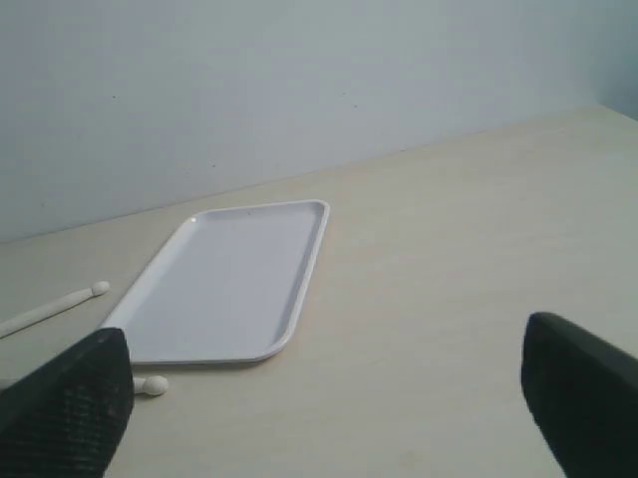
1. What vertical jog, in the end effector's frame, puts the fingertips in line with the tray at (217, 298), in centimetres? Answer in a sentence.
The up/down offset of the tray at (217, 298) from the tool axis, in the tool frame, is 16.9 centimetres down.
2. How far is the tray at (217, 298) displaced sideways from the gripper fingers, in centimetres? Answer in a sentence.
Laterally, the tray at (217, 298) lies away from the gripper tips by 9.6 centimetres to the left.
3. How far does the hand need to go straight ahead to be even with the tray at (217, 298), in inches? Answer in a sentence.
The approach depth from the fingertips to the tray at (217, 298) is about 13.0 inches.
